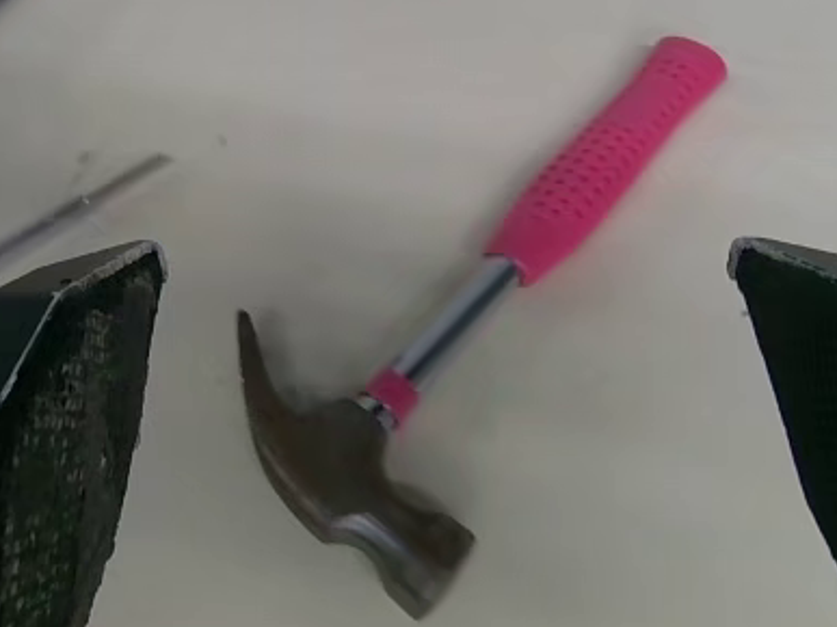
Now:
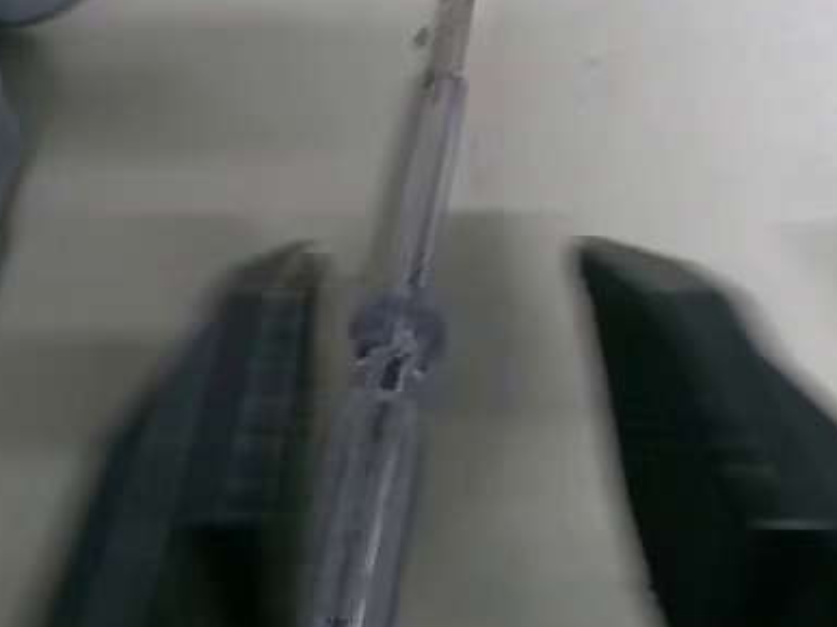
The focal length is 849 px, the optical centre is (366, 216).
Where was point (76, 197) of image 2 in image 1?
out of view
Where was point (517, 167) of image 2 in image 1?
[91, 239]
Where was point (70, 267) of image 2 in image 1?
out of view
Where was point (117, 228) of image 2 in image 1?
out of view
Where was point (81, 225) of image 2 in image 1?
out of view
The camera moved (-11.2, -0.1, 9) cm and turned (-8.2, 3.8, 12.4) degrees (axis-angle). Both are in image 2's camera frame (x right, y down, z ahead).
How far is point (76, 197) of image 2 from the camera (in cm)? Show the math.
Match in image 1: out of view, so can't triangulate
Depth ≈ 12.9 cm
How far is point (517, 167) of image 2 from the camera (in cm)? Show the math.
Match in image 1: (91, 239)
Lens distortion: small
Corrected for the turn = (91, 239) rotated by (8.2, -3.8, -12.4) degrees = (26, 184)
Disparity in x = 26 − 517 = -491 px
Pixels from centre = 26 − 366 = -340 px
Depth = (focal length × move right − pixels from centre × move ahead) / disparity = (849 × (-11.2) − (-340) × 9) / (-491) = (-9508.8 − (-3060)) / (-491) = -6448.8 / (-491) = 13.1 cm
